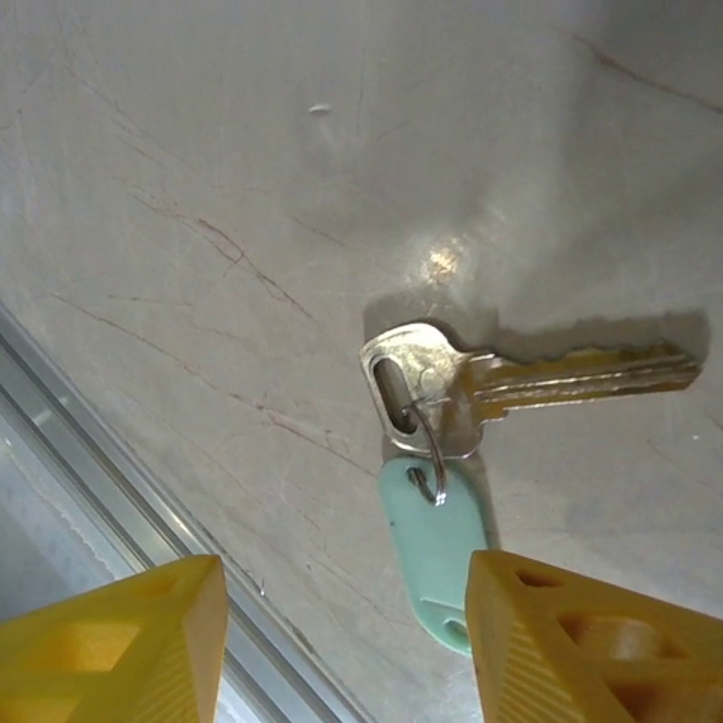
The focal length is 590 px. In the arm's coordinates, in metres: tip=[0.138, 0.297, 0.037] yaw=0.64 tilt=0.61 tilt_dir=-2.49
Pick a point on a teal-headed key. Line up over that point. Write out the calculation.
Teal-headed key: pixel (437, 541)
Going straight down, the gripper lands at: (426, 493)
Offset right in the picture ≈ 0.003 m
Offset up in the picture ≈ -0.011 m
Picture right, in the arm's axes = (cos(yaw), sin(yaw)) = (cos(0.64), sin(0.64)) = (0.802, 0.597)
Picture up, in the arm's axes = (-sin(yaw), cos(yaw)) = (-0.597, 0.802)
Move = offset right · picture right + offset up · picture up = 0.003 · (0.802, 0.597) + (-0.011) · (-0.597, 0.802) = (0.009, -0.007) m
Target = tip + move = (0.138, 0.297) + (0.009, -0.007) = (0.147, 0.290) m
Distance to move = √(0.009² + (-0.007)²) = 0.011 m
Lined up before the move (within 0.02 m)? 0.011 < 0.02, so yes
